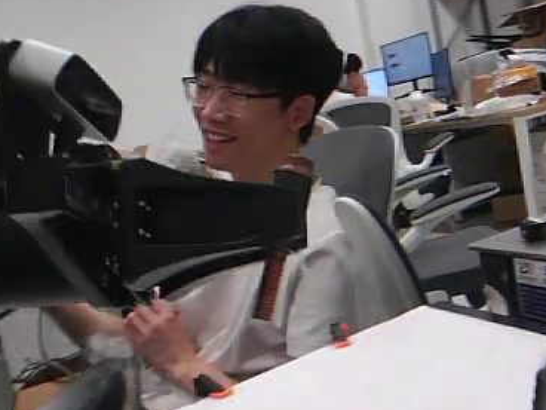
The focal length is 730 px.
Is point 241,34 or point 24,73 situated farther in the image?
point 241,34

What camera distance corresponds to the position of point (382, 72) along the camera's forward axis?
447.0 cm

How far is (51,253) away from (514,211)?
3559mm

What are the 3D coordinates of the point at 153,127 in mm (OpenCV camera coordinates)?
(-632, -414, 3937)

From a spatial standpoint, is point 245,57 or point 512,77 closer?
point 245,57

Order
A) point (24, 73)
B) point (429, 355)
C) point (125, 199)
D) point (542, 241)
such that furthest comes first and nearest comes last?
point (542, 241), point (429, 355), point (24, 73), point (125, 199)

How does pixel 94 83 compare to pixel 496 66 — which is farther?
pixel 496 66

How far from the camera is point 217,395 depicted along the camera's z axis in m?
0.731

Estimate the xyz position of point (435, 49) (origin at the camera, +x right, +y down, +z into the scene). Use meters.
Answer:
(1.002, -0.957, 4.430)

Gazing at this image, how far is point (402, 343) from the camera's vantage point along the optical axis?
0.744 m

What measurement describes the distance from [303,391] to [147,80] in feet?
11.195

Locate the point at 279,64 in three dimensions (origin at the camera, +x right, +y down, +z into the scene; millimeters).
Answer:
(9, -169, 879)

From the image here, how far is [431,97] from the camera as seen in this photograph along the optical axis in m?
4.117

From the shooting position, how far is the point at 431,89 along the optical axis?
4.369 meters

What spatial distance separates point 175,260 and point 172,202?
2.5cm

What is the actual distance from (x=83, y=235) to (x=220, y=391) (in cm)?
48.9

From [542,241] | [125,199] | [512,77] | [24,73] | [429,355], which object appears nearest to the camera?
[125,199]

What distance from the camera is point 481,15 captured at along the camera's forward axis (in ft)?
15.725

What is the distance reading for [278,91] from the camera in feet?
2.920

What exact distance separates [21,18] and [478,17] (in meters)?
2.835

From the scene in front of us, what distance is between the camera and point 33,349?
9.349 ft

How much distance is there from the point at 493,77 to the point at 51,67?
3.392m

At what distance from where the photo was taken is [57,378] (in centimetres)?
229.2
